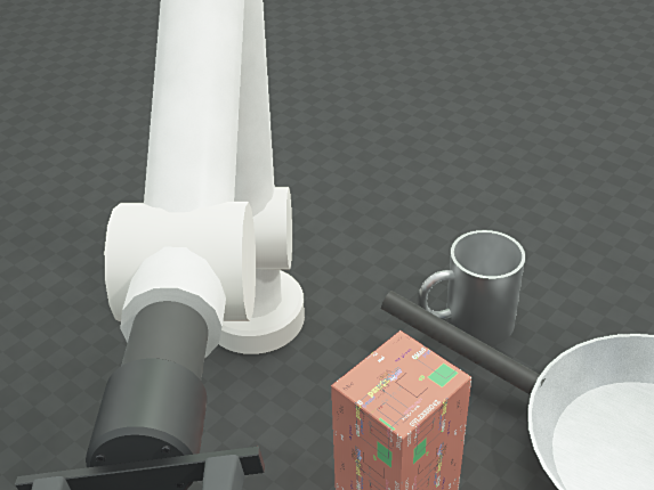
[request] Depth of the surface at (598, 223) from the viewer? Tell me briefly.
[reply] Close to 1.064 m.
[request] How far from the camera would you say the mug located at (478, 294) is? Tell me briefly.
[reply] Around 0.870 m.
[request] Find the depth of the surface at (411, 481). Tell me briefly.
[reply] It's 0.637 m away.
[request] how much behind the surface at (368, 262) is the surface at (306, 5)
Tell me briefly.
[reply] Something like 0.534 m.
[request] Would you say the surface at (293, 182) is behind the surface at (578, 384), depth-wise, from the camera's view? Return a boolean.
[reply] True
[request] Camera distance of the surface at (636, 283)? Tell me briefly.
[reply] About 0.983 m.
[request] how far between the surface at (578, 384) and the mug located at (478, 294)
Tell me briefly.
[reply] ~0.130 m
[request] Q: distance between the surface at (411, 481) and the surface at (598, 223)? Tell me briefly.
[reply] 0.543 m or so.
